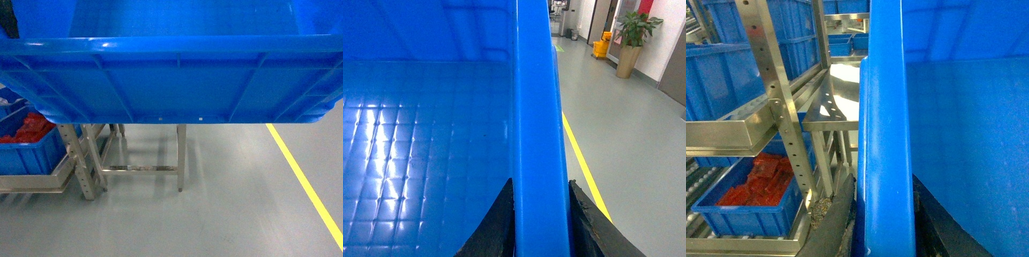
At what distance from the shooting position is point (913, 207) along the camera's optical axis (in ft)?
0.25

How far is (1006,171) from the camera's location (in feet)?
0.74

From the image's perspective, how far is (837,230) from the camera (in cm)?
6.7

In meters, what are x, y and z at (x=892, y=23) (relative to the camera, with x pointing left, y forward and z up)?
(-0.013, 0.096, 0.049)

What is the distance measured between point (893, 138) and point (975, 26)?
219mm

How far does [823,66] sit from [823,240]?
4.168 feet

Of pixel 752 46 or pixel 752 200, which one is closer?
pixel 752 46

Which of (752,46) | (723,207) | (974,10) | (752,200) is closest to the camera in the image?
(974,10)

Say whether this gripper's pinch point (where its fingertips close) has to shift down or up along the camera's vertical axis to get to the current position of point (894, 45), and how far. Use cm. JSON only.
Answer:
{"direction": "up", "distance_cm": 5.9}

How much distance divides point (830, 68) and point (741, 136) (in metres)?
0.79

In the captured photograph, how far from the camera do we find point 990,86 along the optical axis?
0.848 feet

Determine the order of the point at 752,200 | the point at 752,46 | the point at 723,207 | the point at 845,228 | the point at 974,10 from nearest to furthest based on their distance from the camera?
the point at 845,228 → the point at 974,10 → the point at 752,46 → the point at 723,207 → the point at 752,200

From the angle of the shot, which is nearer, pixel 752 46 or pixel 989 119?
pixel 989 119

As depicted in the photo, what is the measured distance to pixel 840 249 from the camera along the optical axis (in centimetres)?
6.2

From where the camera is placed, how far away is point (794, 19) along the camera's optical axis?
0.94 metres

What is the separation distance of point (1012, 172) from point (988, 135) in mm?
44

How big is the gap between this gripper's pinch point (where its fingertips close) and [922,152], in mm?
149

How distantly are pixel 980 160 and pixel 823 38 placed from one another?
1150 millimetres

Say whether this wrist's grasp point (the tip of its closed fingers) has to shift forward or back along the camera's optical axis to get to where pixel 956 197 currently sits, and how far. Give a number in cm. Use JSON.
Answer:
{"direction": "forward", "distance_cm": 11.8}

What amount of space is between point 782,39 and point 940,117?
826 millimetres

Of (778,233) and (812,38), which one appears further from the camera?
(812,38)

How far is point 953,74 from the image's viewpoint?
0.878 ft

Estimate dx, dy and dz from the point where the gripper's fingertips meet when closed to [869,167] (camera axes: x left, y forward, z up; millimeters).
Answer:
(7, -26, 11)

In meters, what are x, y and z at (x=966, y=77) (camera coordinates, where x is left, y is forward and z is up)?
(-0.125, 0.265, 0.069)

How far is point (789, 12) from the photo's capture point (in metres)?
0.89

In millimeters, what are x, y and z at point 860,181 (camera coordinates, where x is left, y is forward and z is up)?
(1, 86, -19)

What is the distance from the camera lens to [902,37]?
0.10m
